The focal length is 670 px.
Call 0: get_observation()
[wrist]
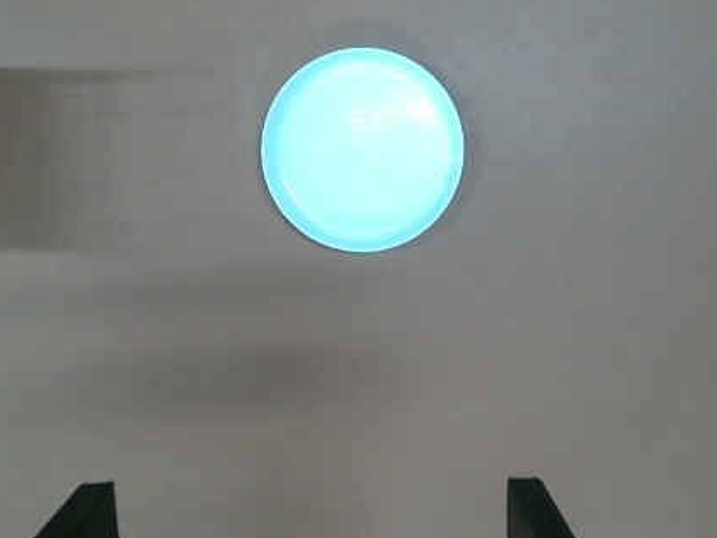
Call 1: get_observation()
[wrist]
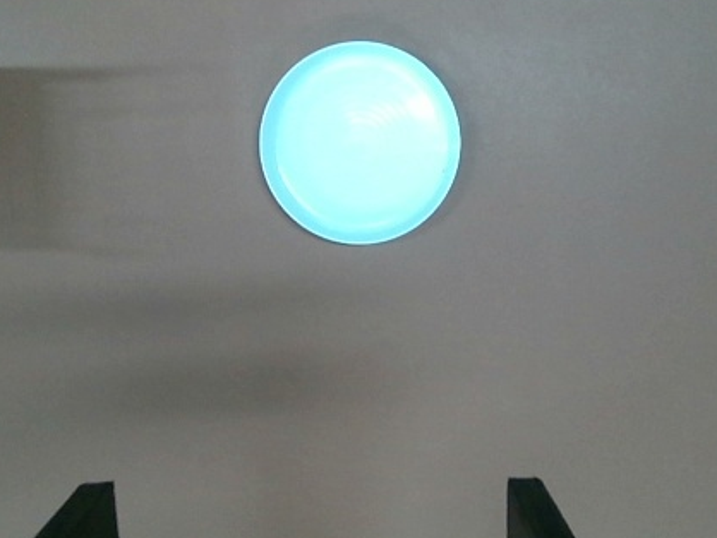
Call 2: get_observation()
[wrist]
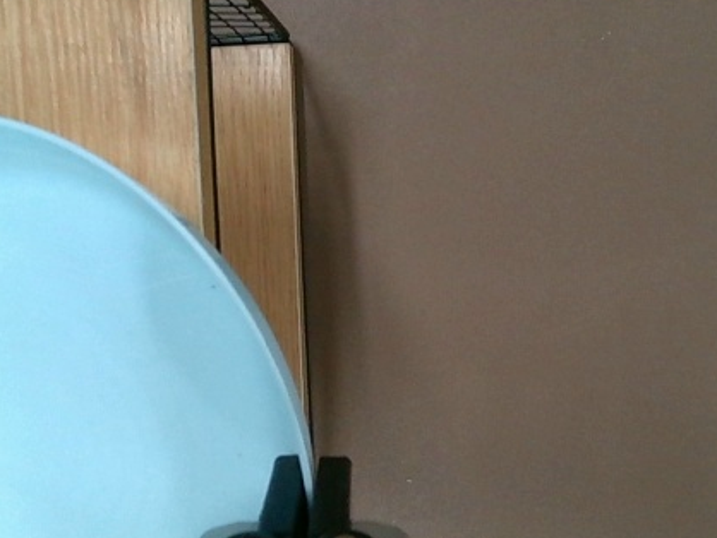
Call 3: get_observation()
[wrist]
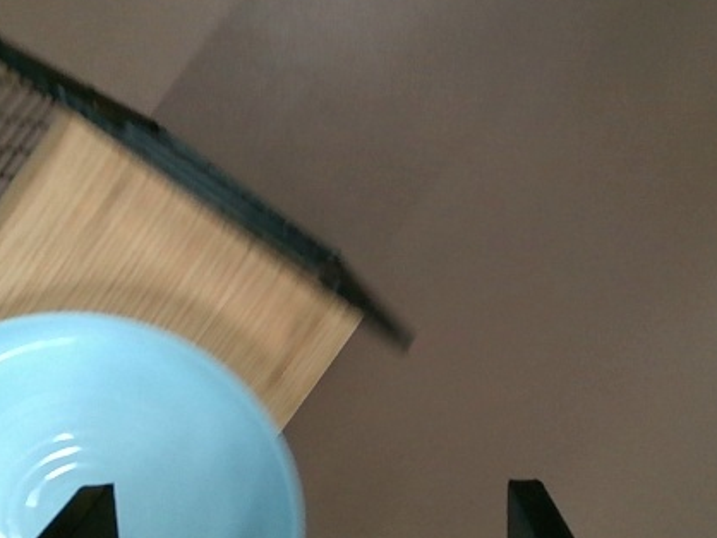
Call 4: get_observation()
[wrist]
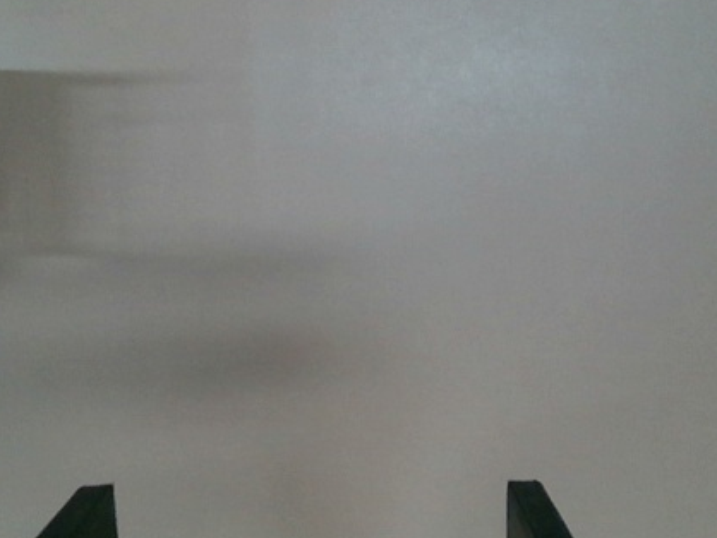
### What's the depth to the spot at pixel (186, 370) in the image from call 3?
26.9cm

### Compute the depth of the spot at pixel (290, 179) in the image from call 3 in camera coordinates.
43.7cm

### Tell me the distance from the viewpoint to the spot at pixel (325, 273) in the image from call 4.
64.7cm

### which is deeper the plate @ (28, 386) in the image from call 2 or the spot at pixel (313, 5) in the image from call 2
the spot at pixel (313, 5) in the image from call 2

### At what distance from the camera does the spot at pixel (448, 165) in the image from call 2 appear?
34.2cm

